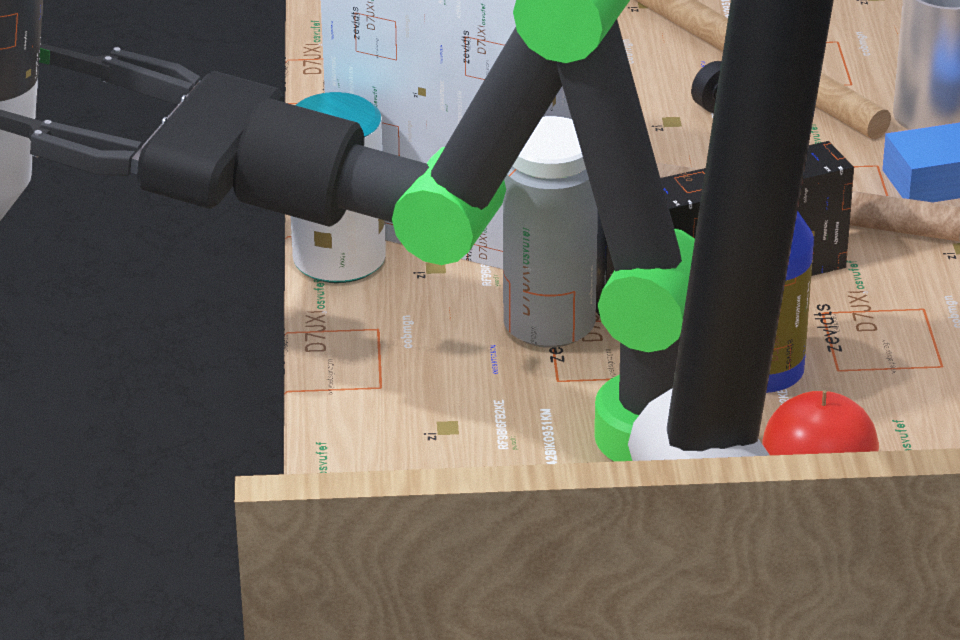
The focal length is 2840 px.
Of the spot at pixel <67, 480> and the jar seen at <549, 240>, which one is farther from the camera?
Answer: spot at pixel <67, 480>
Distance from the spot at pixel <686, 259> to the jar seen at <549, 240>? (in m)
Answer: 0.14
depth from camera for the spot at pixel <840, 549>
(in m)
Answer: 1.40
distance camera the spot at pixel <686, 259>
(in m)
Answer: 1.77
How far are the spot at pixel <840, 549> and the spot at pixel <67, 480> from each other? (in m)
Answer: 1.63
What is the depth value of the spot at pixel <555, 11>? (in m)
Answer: 1.66
